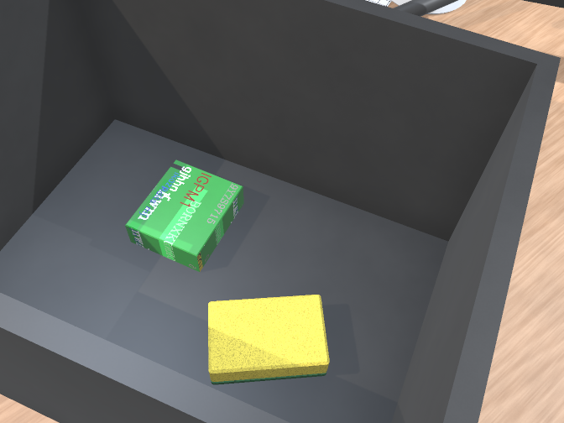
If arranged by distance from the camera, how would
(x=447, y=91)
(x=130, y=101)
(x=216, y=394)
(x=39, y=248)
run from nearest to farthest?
1. (x=216, y=394)
2. (x=447, y=91)
3. (x=39, y=248)
4. (x=130, y=101)

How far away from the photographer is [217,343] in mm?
447

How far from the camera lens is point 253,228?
545 millimetres

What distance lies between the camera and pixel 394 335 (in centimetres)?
48.5

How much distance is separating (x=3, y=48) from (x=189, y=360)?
0.284 meters

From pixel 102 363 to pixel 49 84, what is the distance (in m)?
0.340

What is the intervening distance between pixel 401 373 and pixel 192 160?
29.5cm

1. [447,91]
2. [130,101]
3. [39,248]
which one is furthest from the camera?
[130,101]

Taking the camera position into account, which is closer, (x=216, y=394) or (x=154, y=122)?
(x=216, y=394)

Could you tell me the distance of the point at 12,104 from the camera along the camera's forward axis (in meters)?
0.472

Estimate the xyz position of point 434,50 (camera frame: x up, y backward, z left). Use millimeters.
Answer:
(111, -391, -106)

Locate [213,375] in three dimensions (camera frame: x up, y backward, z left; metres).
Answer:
(-0.126, -0.439, 0.052)

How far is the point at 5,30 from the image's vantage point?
0.438 meters

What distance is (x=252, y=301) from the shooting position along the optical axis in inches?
18.45

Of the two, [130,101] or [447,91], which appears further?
[130,101]

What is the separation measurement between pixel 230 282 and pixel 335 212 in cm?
12.6

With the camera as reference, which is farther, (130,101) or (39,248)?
(130,101)

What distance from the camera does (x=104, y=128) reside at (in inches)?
23.99

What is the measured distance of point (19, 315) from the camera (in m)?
0.255

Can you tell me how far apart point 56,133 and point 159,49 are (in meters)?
0.127

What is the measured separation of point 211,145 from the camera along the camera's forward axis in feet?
1.917

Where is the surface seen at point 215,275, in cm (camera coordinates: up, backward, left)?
(-5.8, -51.4, 6.0)

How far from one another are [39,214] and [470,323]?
431 mm
